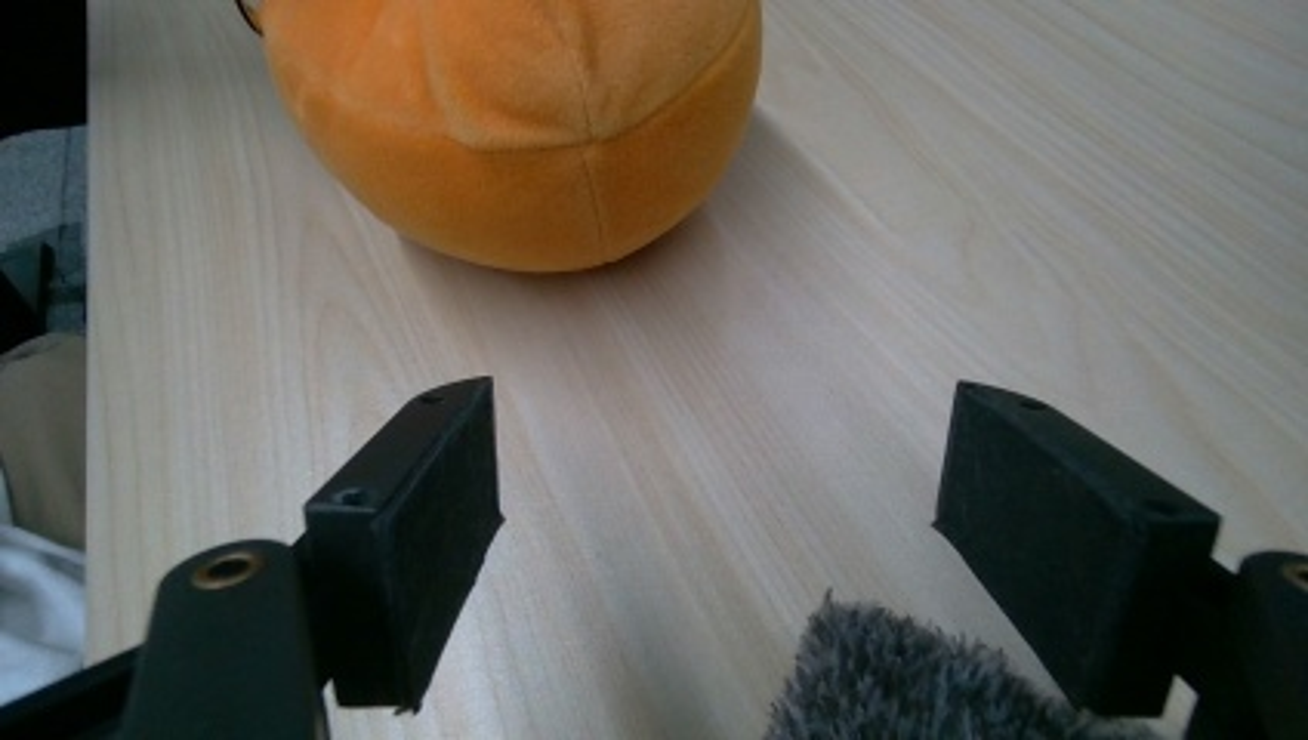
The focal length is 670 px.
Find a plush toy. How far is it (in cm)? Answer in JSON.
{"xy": [525, 118], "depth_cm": 13.4}
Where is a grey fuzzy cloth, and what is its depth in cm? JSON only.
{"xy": [908, 679], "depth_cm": 11.0}
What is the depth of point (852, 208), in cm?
20.9
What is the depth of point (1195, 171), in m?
0.209
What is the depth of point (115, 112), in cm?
26.5
